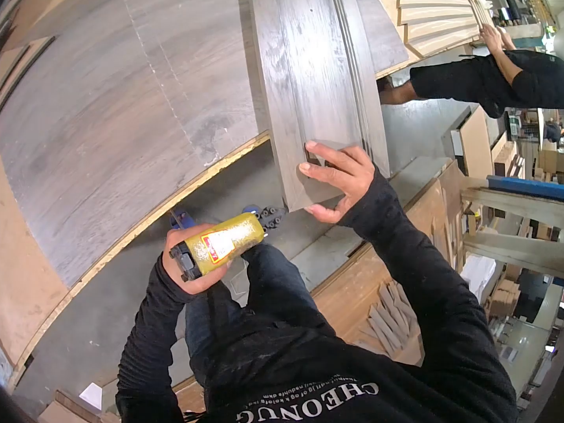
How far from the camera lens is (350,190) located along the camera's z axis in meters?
0.300

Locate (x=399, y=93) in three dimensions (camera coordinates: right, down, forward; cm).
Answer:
(56.4, -58.1, 98.1)

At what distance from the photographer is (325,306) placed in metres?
1.061

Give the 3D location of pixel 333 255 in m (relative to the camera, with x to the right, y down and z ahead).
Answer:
(0.257, 0.225, 1.205)

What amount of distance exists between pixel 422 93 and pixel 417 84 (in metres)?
0.051

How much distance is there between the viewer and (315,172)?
304 mm

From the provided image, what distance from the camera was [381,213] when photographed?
0.324 meters

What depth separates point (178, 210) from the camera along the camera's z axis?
101.8 cm

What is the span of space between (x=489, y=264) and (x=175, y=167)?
372.0cm

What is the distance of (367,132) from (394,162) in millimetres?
1454

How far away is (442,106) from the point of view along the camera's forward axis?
5.557ft

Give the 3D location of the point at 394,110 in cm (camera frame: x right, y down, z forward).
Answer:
(78.6, -71.4, 147.5)

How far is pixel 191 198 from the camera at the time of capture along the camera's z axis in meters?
1.039

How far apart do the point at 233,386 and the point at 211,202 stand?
2.733ft

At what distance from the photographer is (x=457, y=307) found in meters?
0.249

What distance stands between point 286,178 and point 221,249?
12.6 centimetres

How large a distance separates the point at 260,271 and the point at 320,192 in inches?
16.68

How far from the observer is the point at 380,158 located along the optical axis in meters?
0.366
